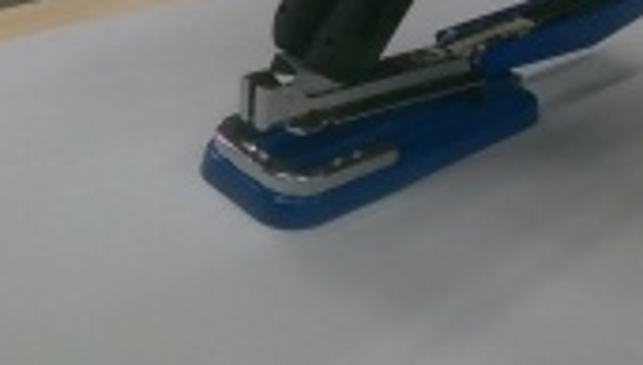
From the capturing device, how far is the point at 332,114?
0.281 metres

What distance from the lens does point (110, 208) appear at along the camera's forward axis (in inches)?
10.72

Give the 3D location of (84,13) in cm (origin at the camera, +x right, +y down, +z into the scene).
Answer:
(-14.1, -10.0, 48.7)

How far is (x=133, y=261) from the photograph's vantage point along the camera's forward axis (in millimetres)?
247

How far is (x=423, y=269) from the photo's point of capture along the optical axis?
0.254 metres

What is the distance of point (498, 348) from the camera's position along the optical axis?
8.87 inches

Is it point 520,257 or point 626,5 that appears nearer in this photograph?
point 520,257

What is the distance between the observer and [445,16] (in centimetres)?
43.8

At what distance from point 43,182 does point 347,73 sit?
11.3 centimetres

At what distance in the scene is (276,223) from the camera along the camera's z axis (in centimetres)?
26.7

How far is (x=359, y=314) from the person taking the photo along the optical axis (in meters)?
0.234

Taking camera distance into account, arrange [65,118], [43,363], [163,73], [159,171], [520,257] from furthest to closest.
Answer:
1. [163,73]
2. [65,118]
3. [159,171]
4. [520,257]
5. [43,363]

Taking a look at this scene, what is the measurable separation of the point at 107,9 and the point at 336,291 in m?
0.318

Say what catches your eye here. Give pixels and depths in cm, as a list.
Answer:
- stapler (374, 144): 28.7 cm

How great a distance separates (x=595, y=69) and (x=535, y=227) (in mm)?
141

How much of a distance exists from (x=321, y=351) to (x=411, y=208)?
79 millimetres

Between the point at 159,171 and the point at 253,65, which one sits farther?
the point at 253,65

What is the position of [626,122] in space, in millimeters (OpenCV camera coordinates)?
(120, -23, 347)
